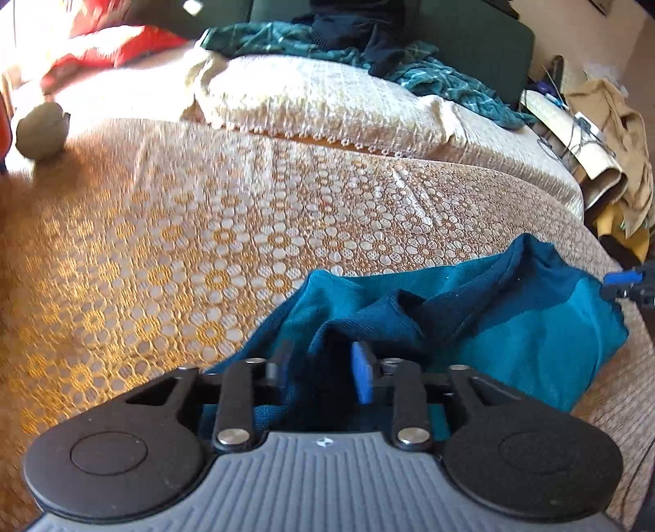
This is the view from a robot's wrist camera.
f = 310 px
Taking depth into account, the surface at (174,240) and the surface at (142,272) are 4.0cm apart.
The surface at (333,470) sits 5.0cm from the camera.
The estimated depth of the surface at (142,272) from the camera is 21.5cm.
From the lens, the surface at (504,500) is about 3.5cm away.
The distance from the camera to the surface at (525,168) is 72.5cm.
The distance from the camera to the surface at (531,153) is 77.7cm.
